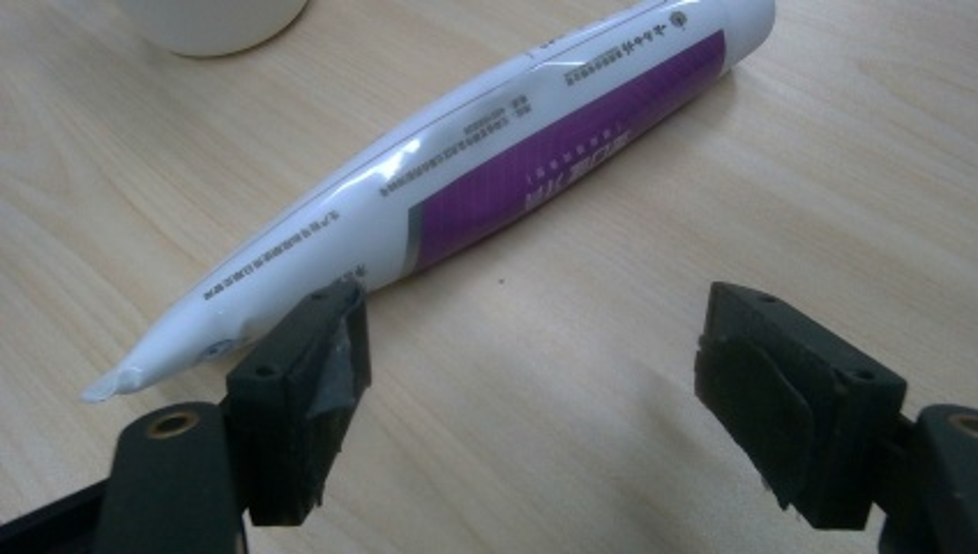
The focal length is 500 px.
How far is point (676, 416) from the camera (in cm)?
12.1
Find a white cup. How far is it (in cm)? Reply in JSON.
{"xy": [199, 28], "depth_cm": 17.3}
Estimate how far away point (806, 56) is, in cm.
16.7
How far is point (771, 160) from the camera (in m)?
0.150
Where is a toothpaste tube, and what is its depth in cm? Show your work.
Pixel: (501, 144)
Opposite edges: (389, 135), (458, 250)
Apparent size = √((458 − 389)² + (250 − 135)²) = 134 px
Physical size ≈ 3.3 cm
Distance from the camera = focal length × physical size ÷ apparent size = 500 × 3.3 ÷ 134 = 12.3 cm
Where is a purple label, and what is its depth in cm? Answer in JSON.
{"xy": [533, 167], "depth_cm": 13.1}
